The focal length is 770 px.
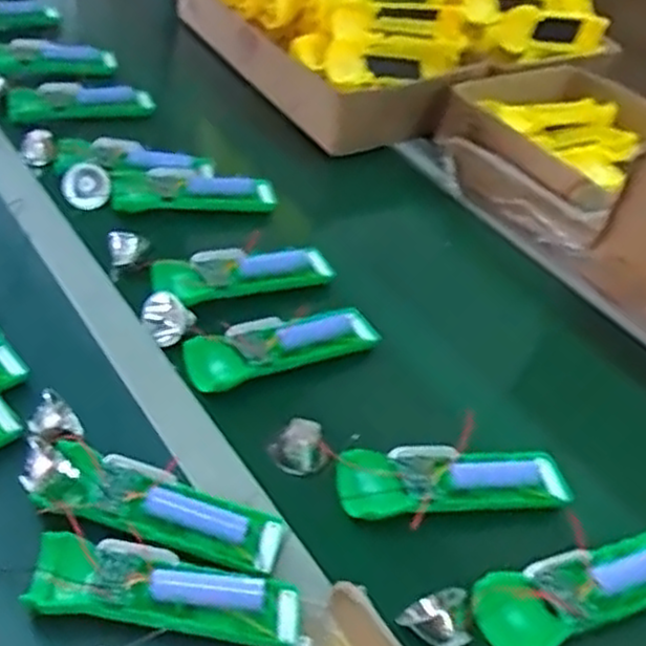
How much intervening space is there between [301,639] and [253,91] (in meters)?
0.72

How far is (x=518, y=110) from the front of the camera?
927 millimetres

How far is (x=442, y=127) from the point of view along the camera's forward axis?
0.93 meters

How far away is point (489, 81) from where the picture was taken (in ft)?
3.15

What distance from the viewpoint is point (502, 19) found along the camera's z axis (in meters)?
1.00

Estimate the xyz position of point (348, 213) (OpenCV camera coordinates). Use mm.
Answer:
(26, -133, 951)

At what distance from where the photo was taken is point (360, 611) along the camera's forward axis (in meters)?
0.46

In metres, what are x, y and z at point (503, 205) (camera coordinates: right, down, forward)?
(0.188, -0.126, 0.868)

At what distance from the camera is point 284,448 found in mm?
577

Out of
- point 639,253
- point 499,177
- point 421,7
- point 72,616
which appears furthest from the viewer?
point 421,7

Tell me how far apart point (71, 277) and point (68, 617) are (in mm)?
250

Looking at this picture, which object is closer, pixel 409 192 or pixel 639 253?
pixel 639 253

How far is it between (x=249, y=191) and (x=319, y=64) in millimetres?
182

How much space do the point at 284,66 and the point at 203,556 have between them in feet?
2.12

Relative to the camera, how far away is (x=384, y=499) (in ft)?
1.78

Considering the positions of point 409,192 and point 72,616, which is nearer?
point 72,616

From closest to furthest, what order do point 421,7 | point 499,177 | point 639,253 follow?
point 639,253 → point 499,177 → point 421,7

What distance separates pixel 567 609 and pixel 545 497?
0.10 meters

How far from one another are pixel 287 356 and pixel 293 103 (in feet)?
1.34

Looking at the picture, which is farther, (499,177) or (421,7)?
(421,7)

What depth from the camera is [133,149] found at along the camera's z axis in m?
0.81

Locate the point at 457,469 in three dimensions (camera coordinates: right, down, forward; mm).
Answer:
(93, 105, 575)

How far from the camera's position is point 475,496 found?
57.4 centimetres
